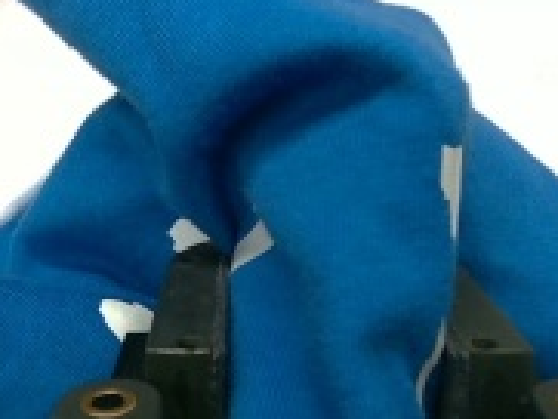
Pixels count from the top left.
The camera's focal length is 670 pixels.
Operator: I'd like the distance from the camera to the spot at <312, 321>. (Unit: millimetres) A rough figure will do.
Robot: About 81mm
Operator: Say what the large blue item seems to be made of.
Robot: It seems to be made of soft woven or knitted fabric.
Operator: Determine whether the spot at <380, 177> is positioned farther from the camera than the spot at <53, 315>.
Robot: No
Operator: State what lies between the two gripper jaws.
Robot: A fold of blue fabric lies between the two black jaws.
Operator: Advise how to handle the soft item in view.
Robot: Pinch a fold firmly between the jaws and lift slowly so that it doesn't slip or snag.
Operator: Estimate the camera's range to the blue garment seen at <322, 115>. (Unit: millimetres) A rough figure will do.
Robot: About 90mm
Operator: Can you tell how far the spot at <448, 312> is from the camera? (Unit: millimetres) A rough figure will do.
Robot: About 88mm
